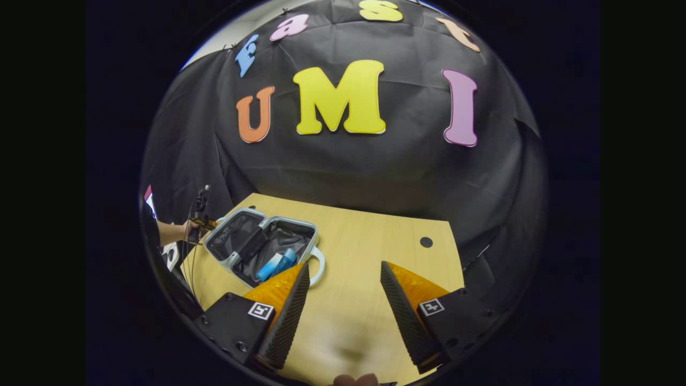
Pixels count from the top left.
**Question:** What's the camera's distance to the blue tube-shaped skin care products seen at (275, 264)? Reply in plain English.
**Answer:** From the lens, the blue tube-shaped skin care products seen at (275, 264) is about 0.46 m away.

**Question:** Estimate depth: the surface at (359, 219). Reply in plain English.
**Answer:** In camera coordinates, the surface at (359, 219) has a depth of 0.68 m.

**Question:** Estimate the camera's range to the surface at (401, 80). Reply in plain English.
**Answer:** The distance from the camera to the surface at (401, 80) comes out to 0.40 m.

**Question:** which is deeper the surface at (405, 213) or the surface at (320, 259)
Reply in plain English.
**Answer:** Of the surface at (405, 213) and the surface at (320, 259), the one sitting further away is the surface at (405, 213).

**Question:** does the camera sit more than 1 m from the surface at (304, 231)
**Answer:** no

